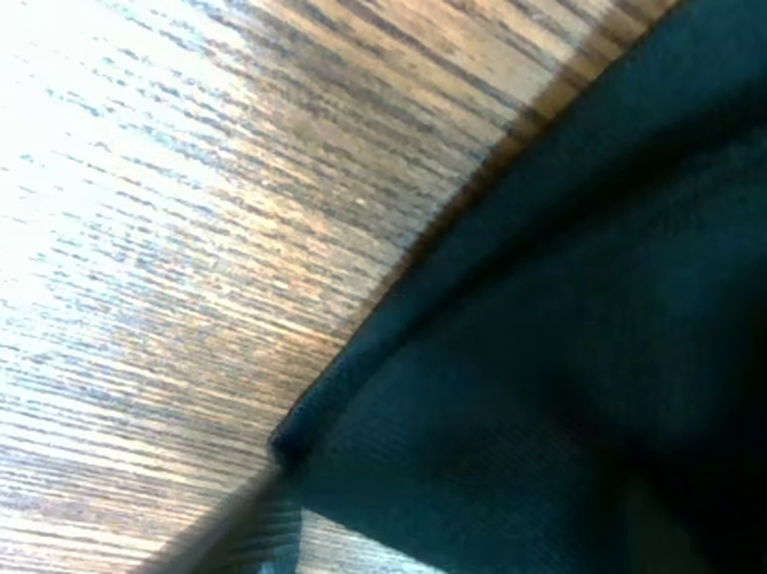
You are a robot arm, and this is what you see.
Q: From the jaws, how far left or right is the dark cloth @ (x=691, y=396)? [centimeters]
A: right: 3.4 cm
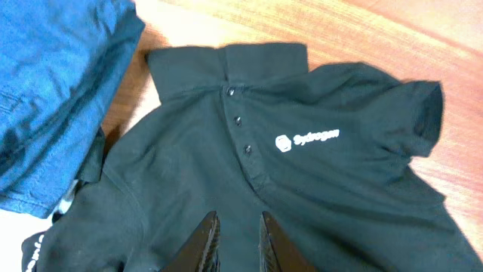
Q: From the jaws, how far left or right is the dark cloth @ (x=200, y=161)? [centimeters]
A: left: 4.9 cm
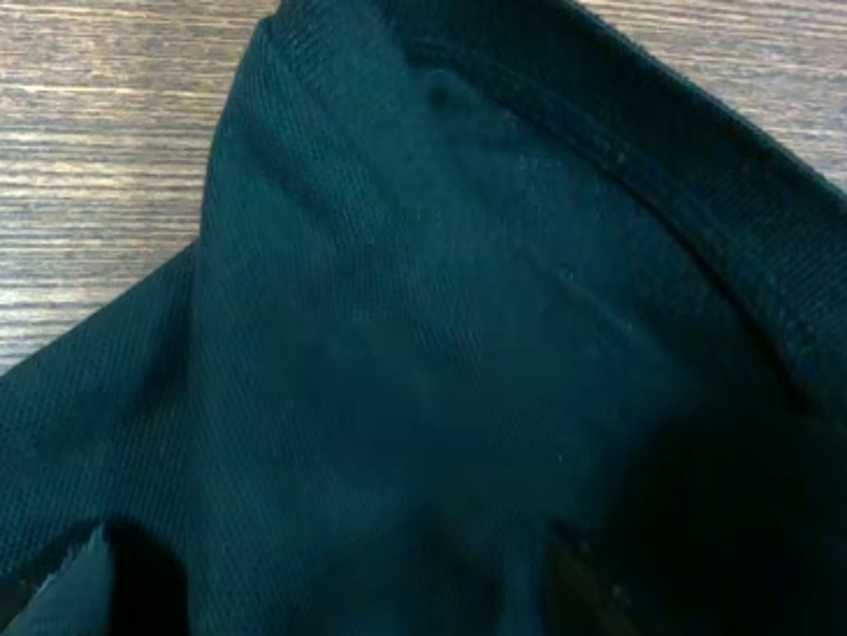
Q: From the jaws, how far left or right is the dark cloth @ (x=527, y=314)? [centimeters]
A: right: 3.1 cm
